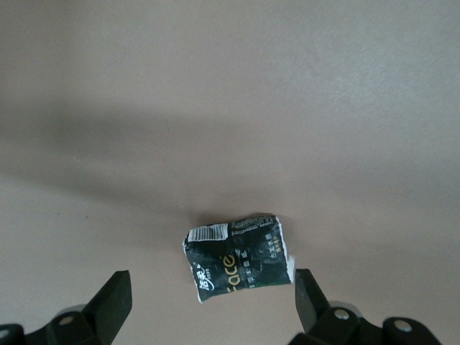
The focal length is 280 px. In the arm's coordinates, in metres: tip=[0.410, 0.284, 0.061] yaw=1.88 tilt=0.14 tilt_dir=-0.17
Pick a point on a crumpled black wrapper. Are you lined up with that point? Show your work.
Crumpled black wrapper: at (238, 257)
Where the gripper would land: (219, 246)
Offset right in the picture ≈ 0.015 m
Offset up in the picture ≈ -0.006 m
Picture right, in the arm's axes = (cos(yaw), sin(yaw)) = (cos(1.88), sin(1.88)) = (-0.304, 0.953)
Picture up, in the arm's axes = (-sin(yaw), cos(yaw)) = (-0.953, -0.304)
Move = offset right × picture right + offset up × picture up = 0.015 × (-0.304, 0.953) + (-0.006) × (-0.953, -0.304) = (0.001, 0.016) m
Goal = tip + move = (0.410, 0.284) + (0.001, 0.016) = (0.411, 0.300) m
Length of the move = √(0.001² + 0.016²) = 0.016 m
Lined up (within 0.02 m)? 0.016 < 0.02, so yes
